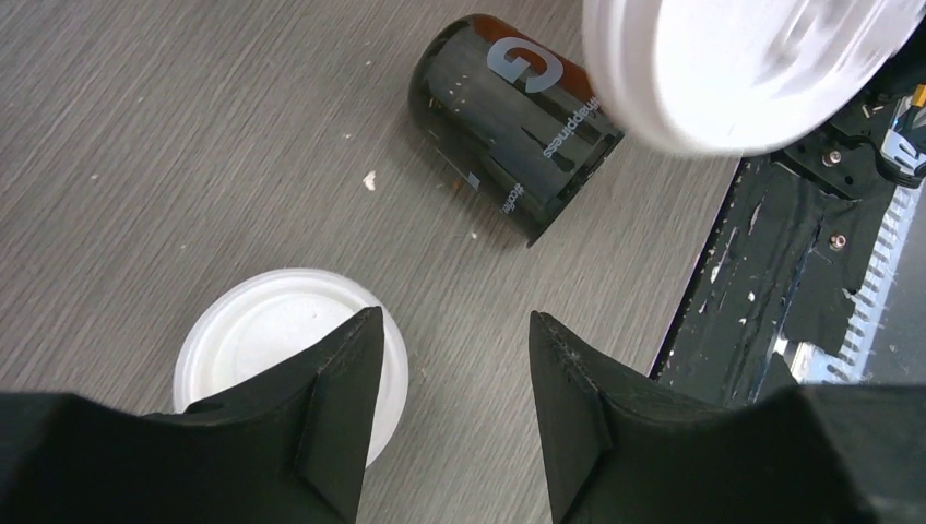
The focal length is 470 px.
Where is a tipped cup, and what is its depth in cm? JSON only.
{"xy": [508, 131], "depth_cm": 19.7}
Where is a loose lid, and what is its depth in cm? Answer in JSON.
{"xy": [273, 337], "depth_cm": 19.7}
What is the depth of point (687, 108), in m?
0.115
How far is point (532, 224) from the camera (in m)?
0.204
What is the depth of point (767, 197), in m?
0.303
